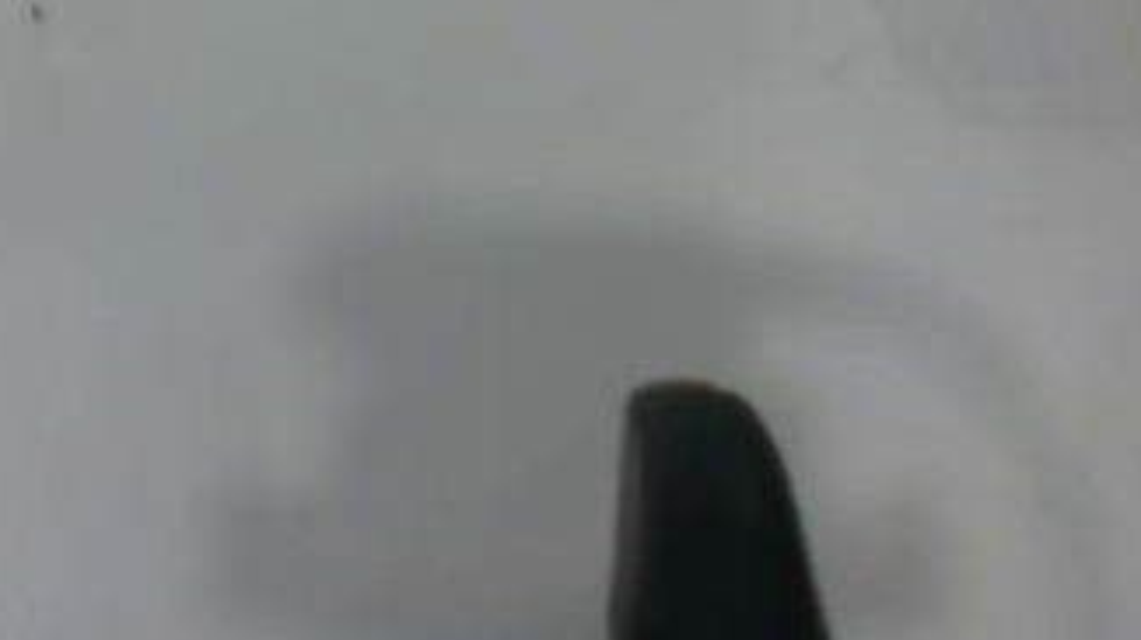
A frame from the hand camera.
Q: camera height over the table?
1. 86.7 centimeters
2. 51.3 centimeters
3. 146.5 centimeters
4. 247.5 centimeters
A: 2
